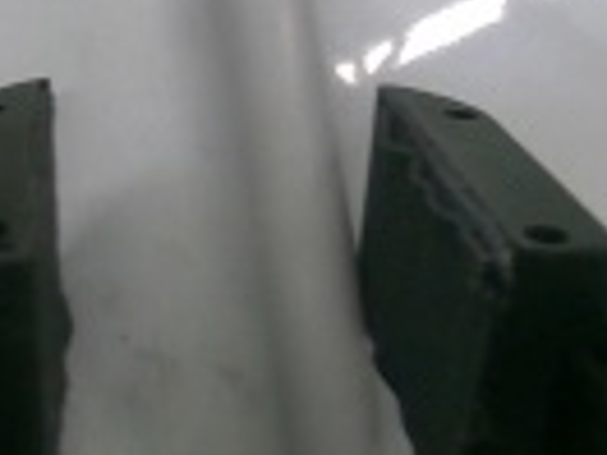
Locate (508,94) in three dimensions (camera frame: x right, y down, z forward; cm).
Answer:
(2.2, -1.5, 11.5)

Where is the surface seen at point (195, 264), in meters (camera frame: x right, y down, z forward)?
(-0.012, 0.004, 0.106)

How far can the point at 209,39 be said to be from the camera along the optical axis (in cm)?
10.8

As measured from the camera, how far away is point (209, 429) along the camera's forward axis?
10.6 centimetres

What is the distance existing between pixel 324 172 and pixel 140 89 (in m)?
0.023

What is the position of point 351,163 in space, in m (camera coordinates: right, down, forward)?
(0.004, -0.007, 0.105)

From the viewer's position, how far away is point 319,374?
0.095m

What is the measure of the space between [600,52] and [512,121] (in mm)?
13

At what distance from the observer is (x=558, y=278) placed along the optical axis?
76mm

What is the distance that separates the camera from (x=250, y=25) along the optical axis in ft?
0.344

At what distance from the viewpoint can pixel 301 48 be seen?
10.5 centimetres

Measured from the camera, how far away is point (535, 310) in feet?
0.252

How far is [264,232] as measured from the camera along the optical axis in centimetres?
10.2

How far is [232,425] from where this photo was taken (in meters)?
0.107
